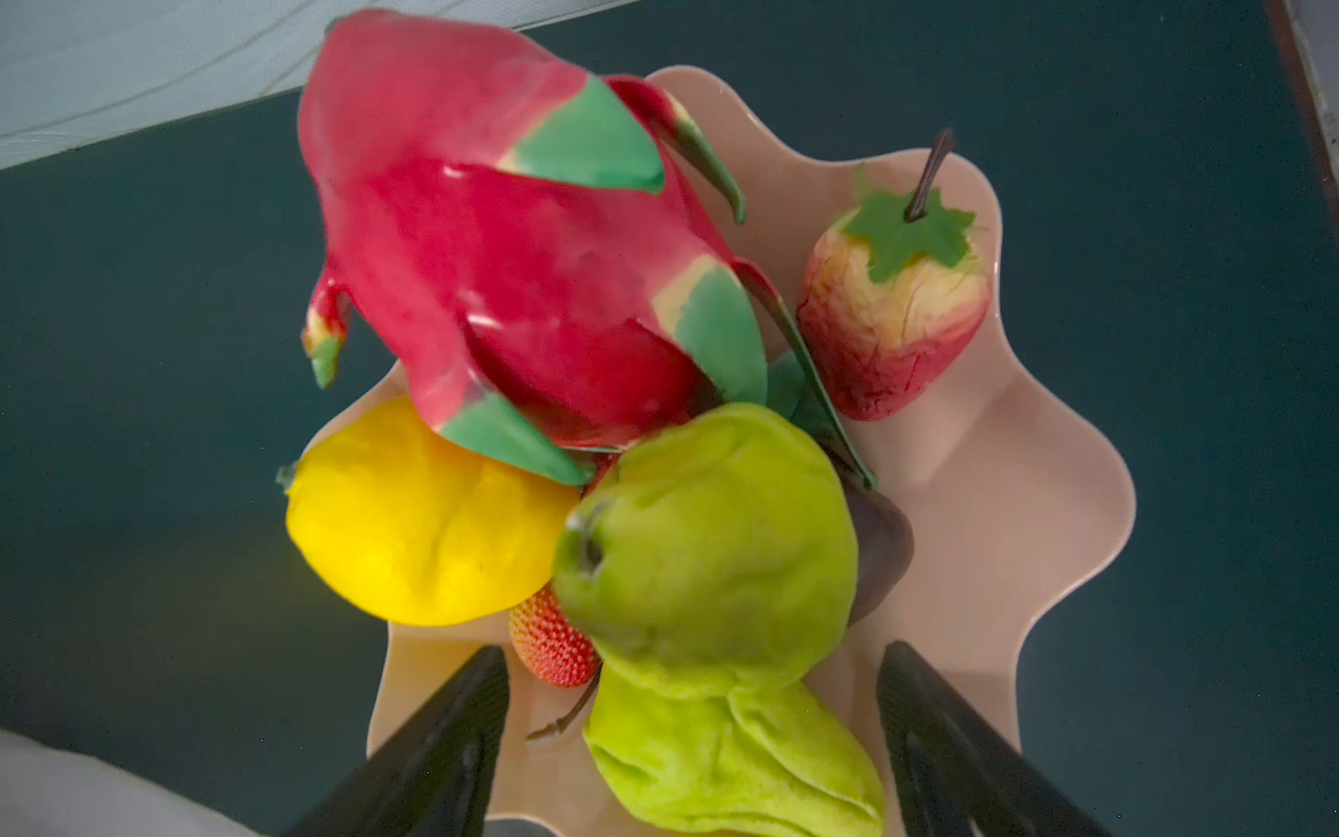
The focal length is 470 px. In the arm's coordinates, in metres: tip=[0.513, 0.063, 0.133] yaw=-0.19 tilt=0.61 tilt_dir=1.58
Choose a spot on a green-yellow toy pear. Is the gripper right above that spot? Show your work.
Green-yellow toy pear: pixel (724, 761)
Spot straight below the gripper: (680, 673)
Gap right in the picture ≈ 0.006 m
Gap up in the picture ≈ -0.037 m
Picture right, in the arm's axes = (cos(yaw), sin(yaw)) = (cos(-0.19), sin(-0.19)) = (0.982, -0.189)
Picture up, in the arm's axes = (-sin(yaw), cos(yaw)) = (0.189, 0.982)
Move = gap right · picture right + gap up · picture up = 0.006 · (0.982, -0.189) + (-0.037) · (0.189, 0.982) = (-0.001, -0.037) m
Goal = tip + move = (0.513, 0.063) + (-0.001, -0.037) = (0.512, 0.026) m
Distance to move = √((-0.001)² + (-0.037)²) = 0.037 m
Lined up (within 0.02 m)? 0.037 ≥ 0.02, so no
